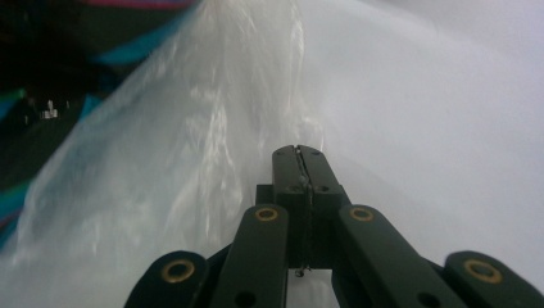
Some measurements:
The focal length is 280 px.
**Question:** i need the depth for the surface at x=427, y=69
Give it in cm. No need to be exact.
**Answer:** 13

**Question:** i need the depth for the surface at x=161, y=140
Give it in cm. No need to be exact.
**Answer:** 11

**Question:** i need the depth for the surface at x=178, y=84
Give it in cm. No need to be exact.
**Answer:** 12

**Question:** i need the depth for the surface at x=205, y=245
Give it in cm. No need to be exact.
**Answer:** 10

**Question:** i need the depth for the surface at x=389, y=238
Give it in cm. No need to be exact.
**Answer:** 6

